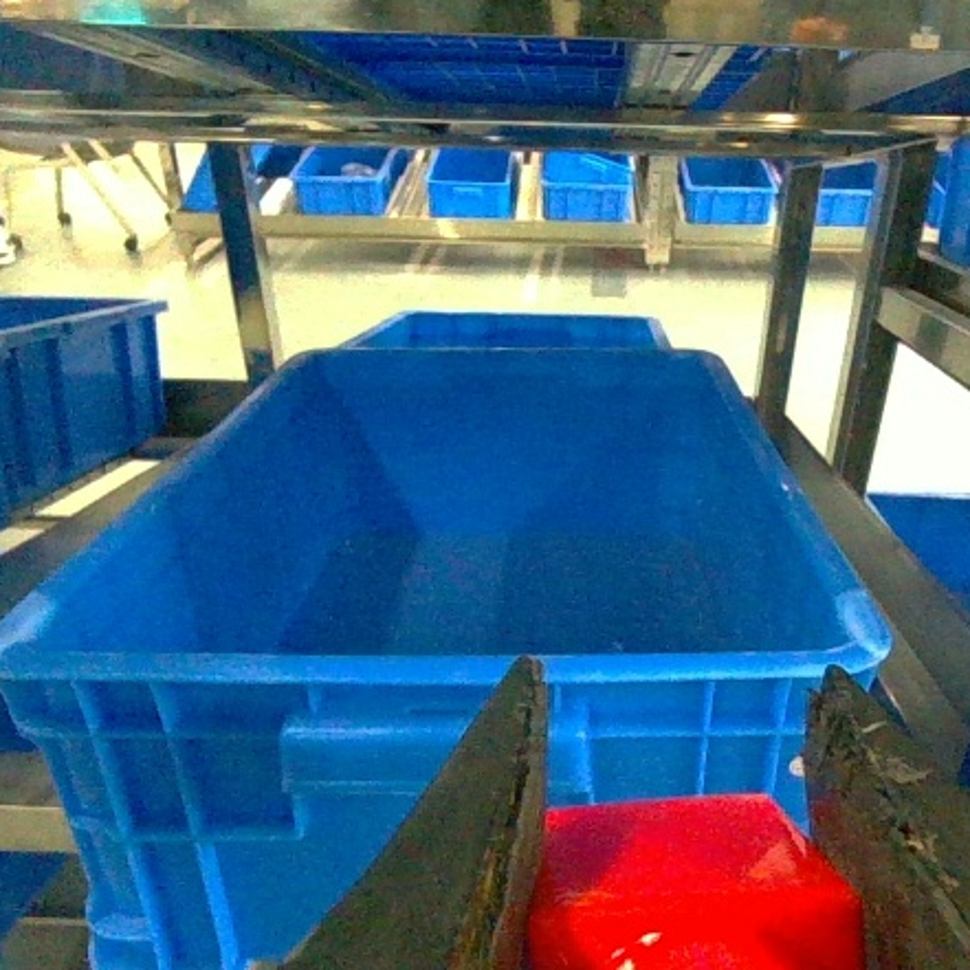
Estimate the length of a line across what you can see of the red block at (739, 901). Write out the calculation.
Real span ≈ 2.6 cm
Edge pixels: (533, 901), (858, 901)
Span in the image = 858 - 533 = 325 px
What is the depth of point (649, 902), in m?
0.081
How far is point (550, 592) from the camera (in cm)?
66.5
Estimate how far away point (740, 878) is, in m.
0.080
